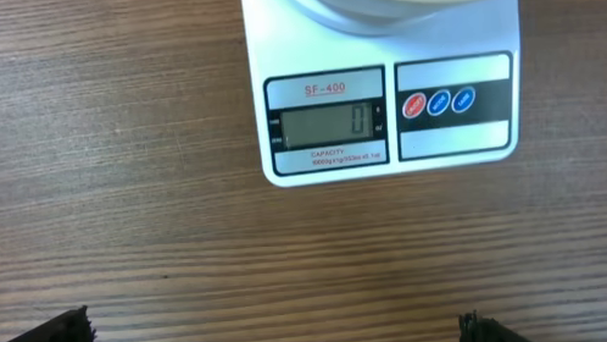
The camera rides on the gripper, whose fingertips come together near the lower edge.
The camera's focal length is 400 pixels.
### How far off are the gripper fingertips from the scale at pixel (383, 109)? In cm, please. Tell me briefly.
My estimate: 16.3 cm.

